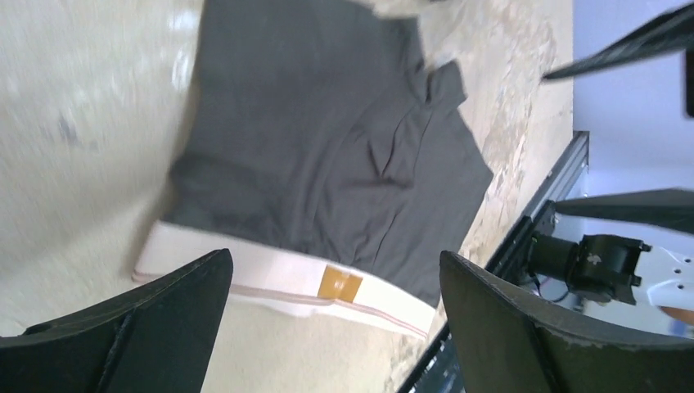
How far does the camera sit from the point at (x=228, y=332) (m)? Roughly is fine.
0.23
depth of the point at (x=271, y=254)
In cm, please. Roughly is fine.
23
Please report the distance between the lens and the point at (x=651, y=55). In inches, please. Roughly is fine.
6
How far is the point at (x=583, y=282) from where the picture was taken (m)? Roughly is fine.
0.47
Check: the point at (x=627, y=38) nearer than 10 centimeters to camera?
no
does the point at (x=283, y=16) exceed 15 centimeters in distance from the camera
yes
